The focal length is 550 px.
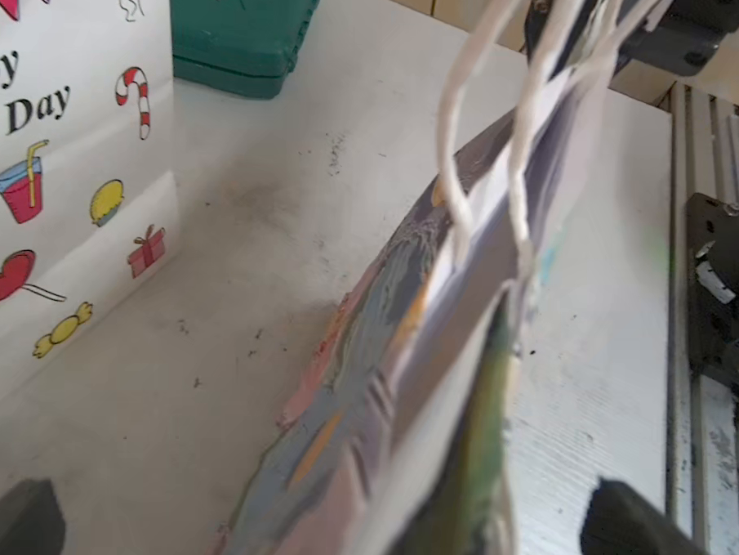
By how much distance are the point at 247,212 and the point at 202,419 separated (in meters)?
0.155

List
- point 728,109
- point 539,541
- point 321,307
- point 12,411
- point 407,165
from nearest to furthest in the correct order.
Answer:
point 12,411, point 539,541, point 321,307, point 407,165, point 728,109

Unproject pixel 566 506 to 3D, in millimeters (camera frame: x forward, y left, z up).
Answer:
(360, -115, -125)

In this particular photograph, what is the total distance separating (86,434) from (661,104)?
715mm

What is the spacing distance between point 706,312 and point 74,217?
46.1 cm

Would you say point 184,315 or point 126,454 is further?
point 184,315

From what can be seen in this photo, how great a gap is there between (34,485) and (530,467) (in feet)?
1.066

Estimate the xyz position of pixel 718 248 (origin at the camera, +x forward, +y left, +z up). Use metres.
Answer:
(0.475, -0.282, 0.026)

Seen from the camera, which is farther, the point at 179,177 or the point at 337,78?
the point at 337,78

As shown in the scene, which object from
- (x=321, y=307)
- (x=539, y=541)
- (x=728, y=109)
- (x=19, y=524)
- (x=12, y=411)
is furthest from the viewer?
(x=728, y=109)

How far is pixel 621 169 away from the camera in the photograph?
56.5cm

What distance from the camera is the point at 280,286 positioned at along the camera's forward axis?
39.3 centimetres

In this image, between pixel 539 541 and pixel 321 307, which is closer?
pixel 539 541

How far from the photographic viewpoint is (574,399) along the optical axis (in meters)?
0.403

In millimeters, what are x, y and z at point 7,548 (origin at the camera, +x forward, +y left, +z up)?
(81, 53, -37)

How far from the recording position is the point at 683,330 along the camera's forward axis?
462 millimetres

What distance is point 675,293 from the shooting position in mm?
484

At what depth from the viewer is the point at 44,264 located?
0.276 m

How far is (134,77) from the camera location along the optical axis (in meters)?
0.258

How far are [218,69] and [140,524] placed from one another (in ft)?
1.150

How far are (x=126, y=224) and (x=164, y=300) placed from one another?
0.065m

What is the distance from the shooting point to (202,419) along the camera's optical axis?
0.333m

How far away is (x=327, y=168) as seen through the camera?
47.1cm
